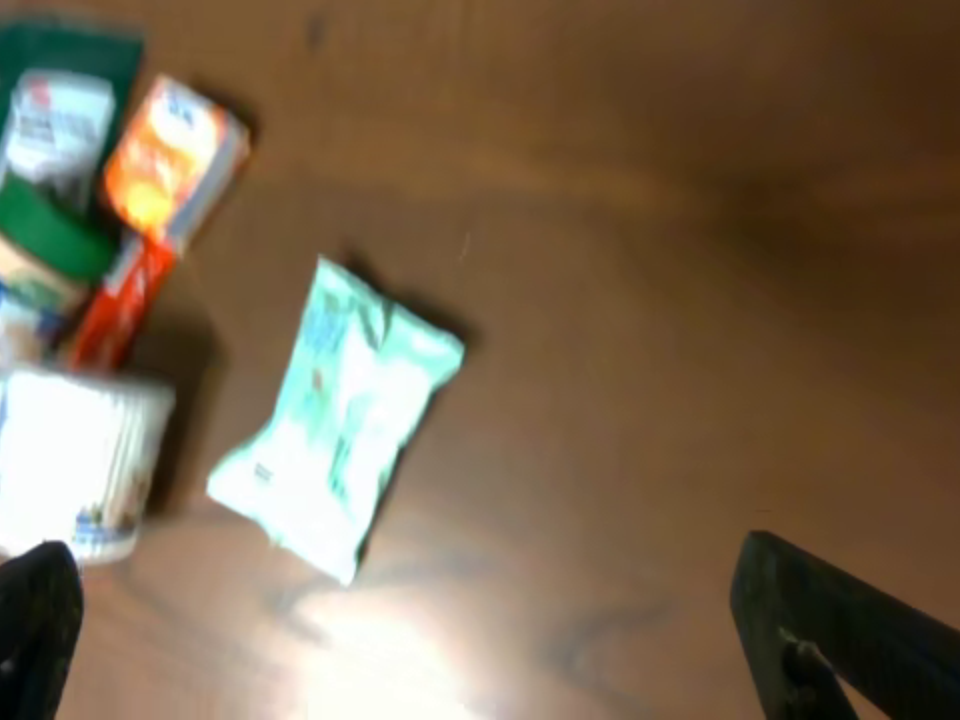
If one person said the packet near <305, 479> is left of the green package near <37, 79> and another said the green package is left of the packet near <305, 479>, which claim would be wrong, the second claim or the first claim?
The first claim
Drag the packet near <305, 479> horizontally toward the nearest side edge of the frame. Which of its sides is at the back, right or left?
Right
